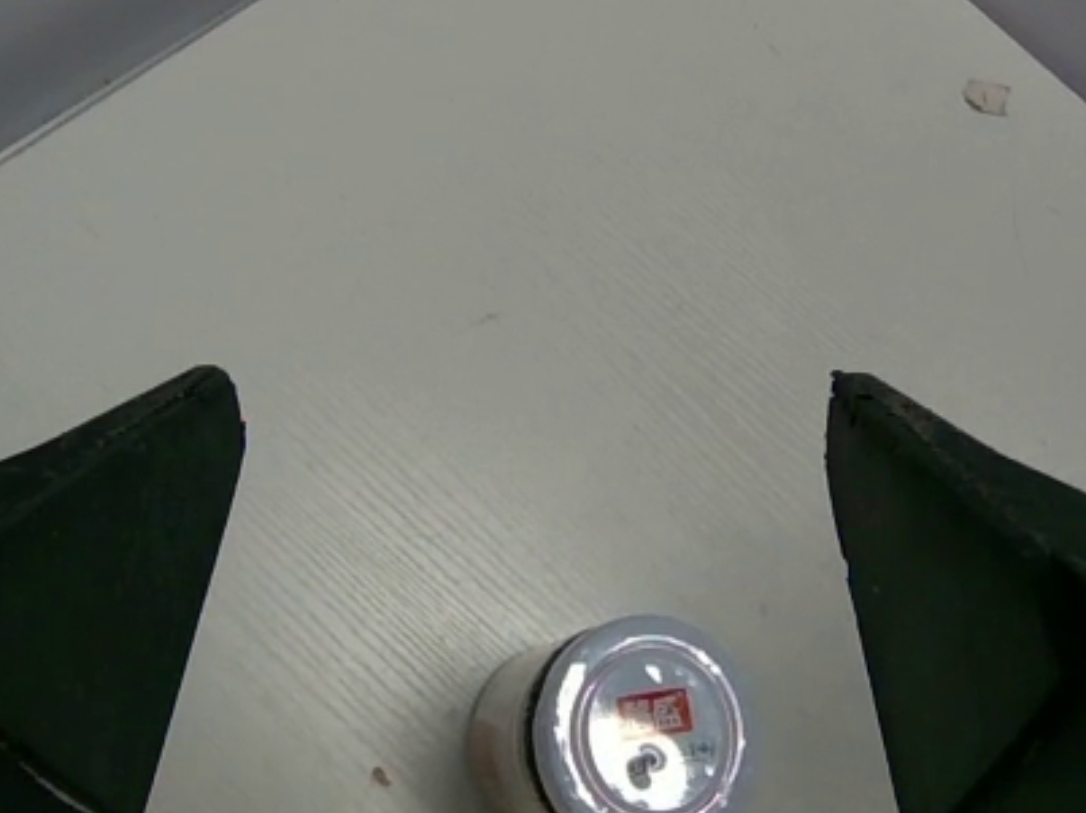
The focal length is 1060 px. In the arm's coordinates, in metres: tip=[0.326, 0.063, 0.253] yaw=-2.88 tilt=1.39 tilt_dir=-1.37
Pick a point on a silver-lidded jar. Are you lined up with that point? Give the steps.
Silver-lidded jar: pixel (606, 738)
Spot straight below the gripper: (312, 648)
Error right in the image ≈ 0.068 m
Error up in the image ≈ -0.033 m
Image right, in the arm's axes = (cos(yaw), sin(yaw)) = (cos(-2.88), sin(-2.88)) = (-0.966, -0.259)
Image up, in the arm's axes = (-sin(yaw), cos(yaw)) = (0.259, -0.966)
Move = error right × image right + error up × image up = 0.068 × (-0.966, -0.259) + (-0.033) × (0.259, -0.966) = (-0.074, 0.014) m
New position = tip + move = (0.326, 0.063) + (-0.074, 0.014) = (0.252, 0.077) m
Length of the move = √((-0.074)² + 0.014²) = 0.075 m
Lined up (within 0.02 m)? 0.075 ≥ 0.02, so no
